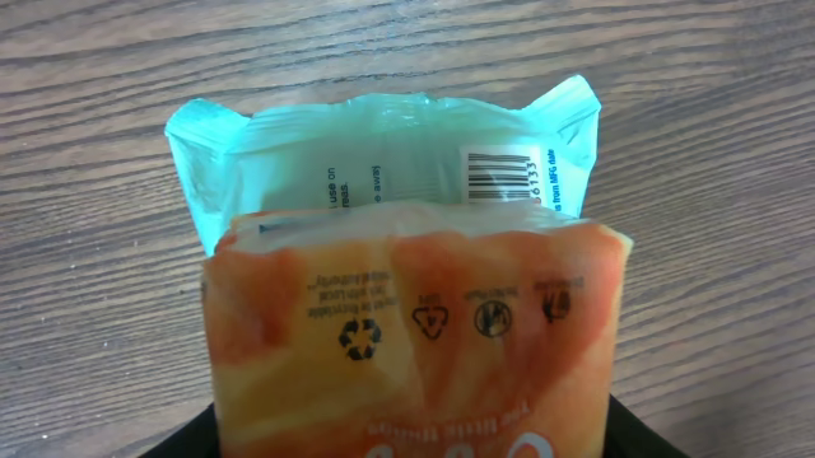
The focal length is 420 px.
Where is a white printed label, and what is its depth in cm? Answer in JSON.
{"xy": [504, 172], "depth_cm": 8.3}
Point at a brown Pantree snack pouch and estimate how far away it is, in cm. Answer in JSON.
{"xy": [411, 318], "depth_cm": 6.2}
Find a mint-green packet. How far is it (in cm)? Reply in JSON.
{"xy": [375, 148], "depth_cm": 8.6}
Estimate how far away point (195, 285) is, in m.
0.18
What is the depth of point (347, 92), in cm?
16.7
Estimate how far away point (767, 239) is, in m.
0.20
